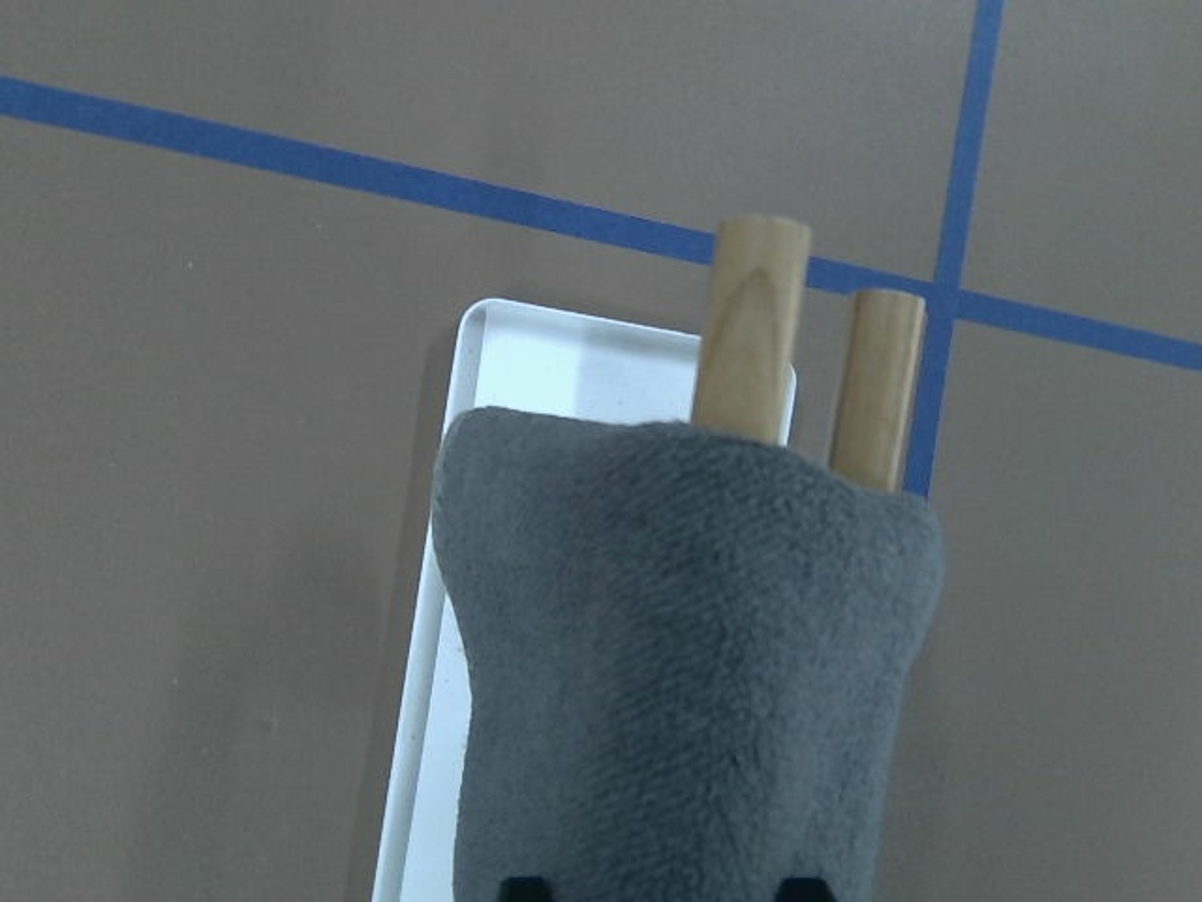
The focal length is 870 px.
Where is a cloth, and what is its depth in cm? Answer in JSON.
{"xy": [695, 611], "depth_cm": 11.9}
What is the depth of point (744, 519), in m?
0.121
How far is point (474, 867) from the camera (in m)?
0.155
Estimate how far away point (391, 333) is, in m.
0.253
